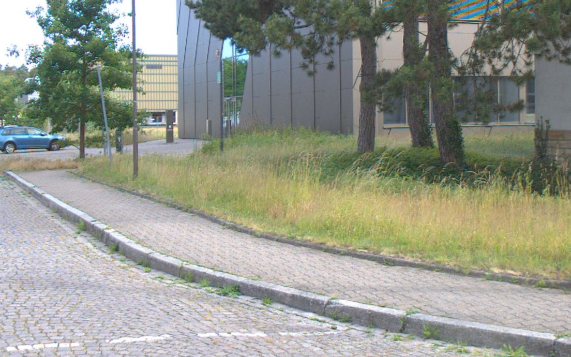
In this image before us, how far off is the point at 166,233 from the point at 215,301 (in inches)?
144

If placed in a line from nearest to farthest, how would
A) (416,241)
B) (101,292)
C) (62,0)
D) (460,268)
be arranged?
(101,292), (460,268), (416,241), (62,0)

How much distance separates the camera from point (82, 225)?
13.3m

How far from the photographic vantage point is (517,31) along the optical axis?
58.2 ft

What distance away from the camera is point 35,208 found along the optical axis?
16.6 metres

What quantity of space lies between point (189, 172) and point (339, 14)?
15.4 ft

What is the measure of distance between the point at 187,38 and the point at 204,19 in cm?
3728

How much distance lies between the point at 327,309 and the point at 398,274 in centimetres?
120

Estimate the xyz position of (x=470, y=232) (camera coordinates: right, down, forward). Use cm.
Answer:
(205, 57, 936)

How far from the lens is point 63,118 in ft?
97.2

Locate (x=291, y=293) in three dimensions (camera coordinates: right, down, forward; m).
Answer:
(0.05, 1.02, 7.92)

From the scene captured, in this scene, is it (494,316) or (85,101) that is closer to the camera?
(494,316)

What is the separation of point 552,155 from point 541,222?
16528mm

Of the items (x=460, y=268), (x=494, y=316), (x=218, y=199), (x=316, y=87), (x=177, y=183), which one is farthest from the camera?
(x=316, y=87)

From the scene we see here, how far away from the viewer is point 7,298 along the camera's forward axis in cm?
757

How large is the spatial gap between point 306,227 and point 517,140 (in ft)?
77.8

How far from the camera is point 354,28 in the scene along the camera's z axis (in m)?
18.0

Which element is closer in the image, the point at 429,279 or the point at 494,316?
the point at 494,316

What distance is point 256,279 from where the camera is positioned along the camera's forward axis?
27.4ft

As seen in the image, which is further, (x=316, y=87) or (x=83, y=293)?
(x=316, y=87)

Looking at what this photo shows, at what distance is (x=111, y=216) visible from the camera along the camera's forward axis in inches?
528

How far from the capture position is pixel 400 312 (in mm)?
7164

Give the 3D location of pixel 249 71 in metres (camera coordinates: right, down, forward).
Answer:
(-2.11, -5.93, 48.15)
